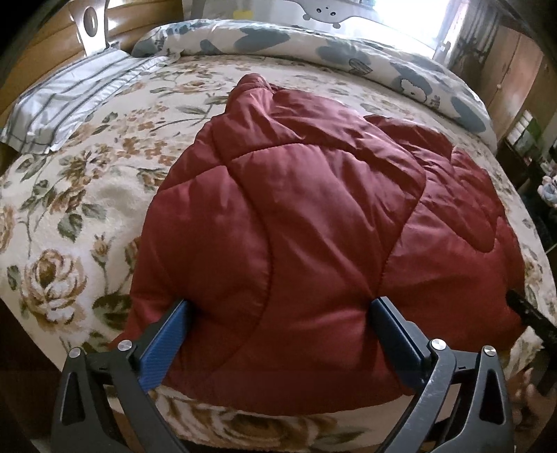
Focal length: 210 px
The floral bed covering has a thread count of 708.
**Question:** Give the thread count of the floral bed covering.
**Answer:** 708

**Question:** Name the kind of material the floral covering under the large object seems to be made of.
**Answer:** fabric

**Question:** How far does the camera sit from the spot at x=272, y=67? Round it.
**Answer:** It's roughly 24 inches from the lens.

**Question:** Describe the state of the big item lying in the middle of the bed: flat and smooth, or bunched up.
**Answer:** bunched up and puffy

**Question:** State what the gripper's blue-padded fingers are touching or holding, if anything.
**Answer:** the dark red padded cloth item

